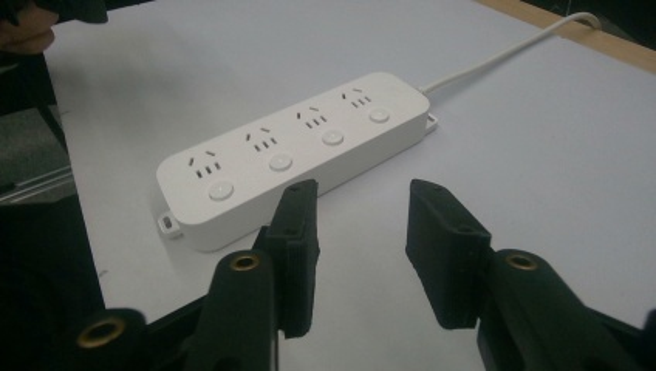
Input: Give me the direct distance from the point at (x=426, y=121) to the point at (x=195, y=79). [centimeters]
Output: Straight line: 23.5 cm.
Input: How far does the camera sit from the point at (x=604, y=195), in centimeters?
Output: 24.1 cm, roughly.
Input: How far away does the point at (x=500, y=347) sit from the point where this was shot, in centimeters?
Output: 6.4 cm from the camera.
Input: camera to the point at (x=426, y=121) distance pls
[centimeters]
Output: 26.5 cm from the camera.
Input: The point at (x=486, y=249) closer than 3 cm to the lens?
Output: Nope
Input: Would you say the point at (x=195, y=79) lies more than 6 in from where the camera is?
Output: Yep
